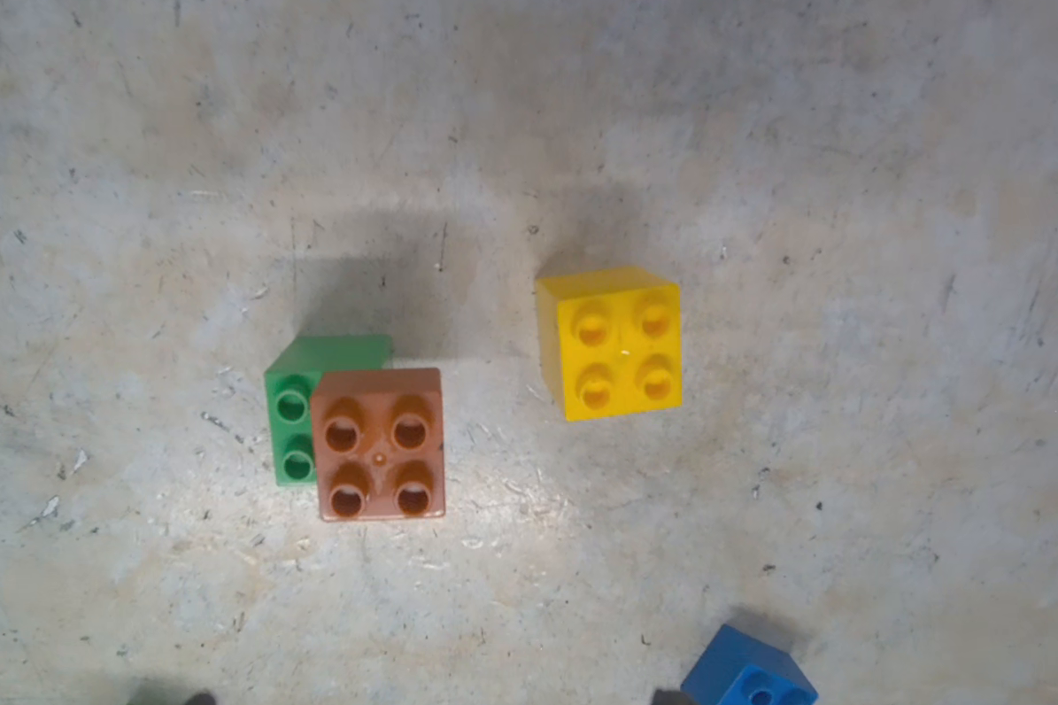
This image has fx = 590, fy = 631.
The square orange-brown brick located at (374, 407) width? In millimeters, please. 31 mm
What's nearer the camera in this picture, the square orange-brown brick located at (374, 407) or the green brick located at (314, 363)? the square orange-brown brick
